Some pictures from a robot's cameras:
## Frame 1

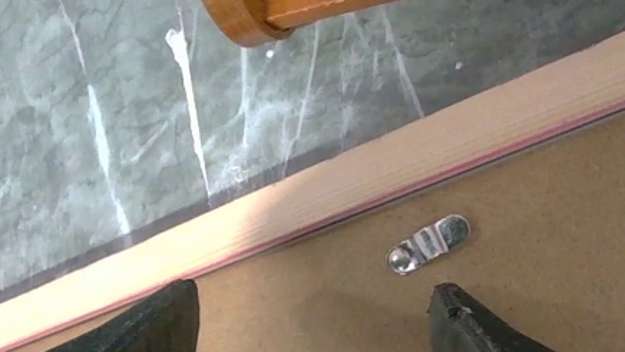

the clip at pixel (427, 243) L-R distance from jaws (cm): right 2.8
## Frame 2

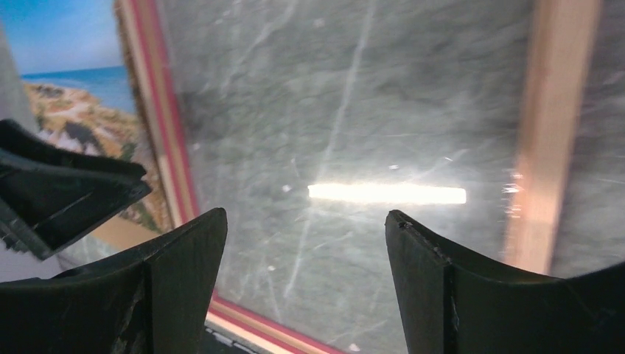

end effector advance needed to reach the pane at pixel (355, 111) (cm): 9.3
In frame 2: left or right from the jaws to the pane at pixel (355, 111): right
